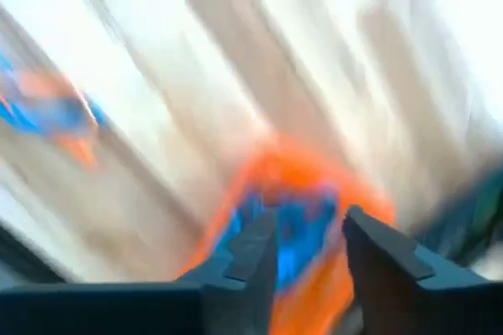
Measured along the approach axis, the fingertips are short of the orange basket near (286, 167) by 0.13 metres.
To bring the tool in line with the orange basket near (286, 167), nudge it left.
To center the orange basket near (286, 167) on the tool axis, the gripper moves 0.01 metres left and 0.03 metres down.
